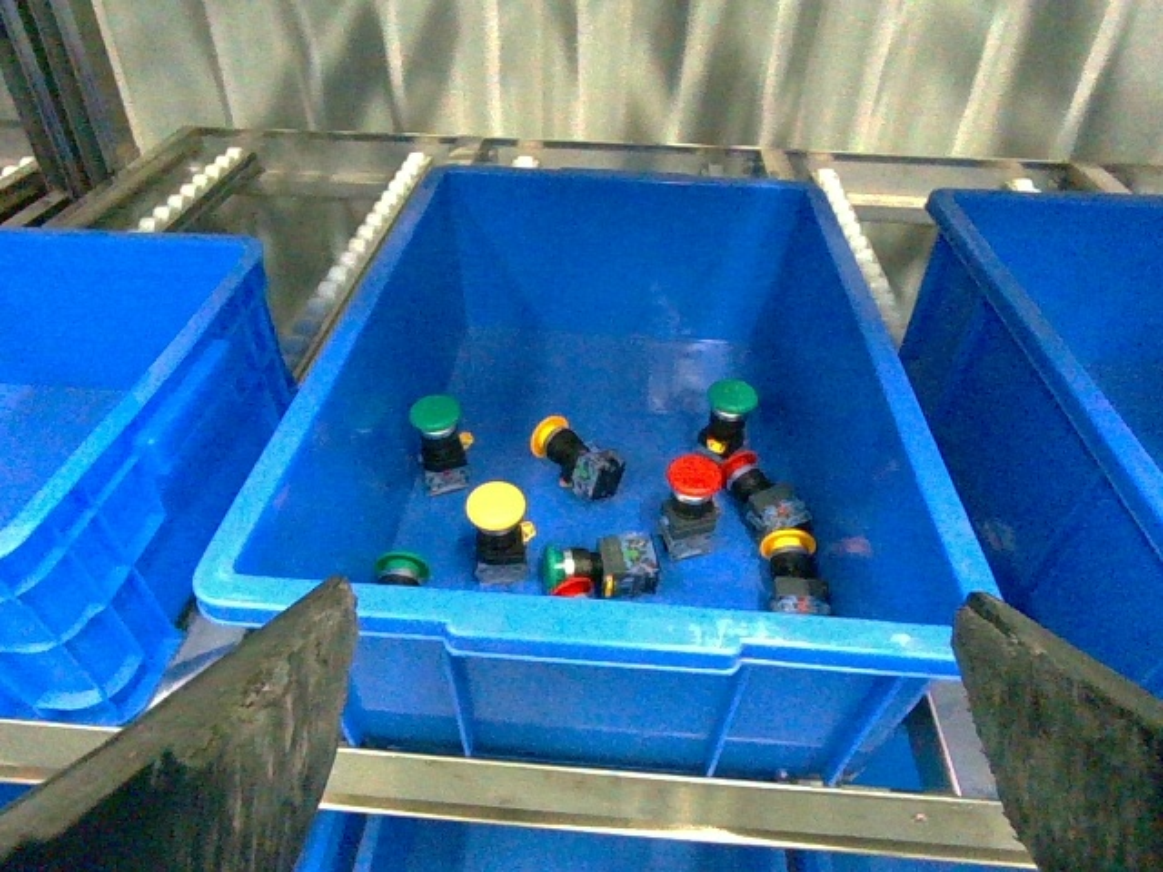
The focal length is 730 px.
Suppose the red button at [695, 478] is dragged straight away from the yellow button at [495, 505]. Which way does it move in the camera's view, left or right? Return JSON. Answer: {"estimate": "right"}
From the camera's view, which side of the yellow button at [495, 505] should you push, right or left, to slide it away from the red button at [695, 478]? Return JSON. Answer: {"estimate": "right"}
